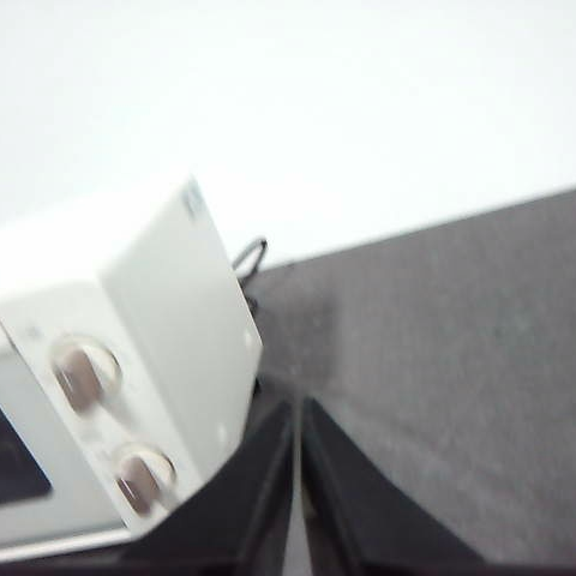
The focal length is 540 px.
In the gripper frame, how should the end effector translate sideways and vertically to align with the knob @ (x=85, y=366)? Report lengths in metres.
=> 0.109 metres left / 0.070 metres down.
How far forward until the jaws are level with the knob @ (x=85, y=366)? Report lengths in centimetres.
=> 14.6 centimetres.
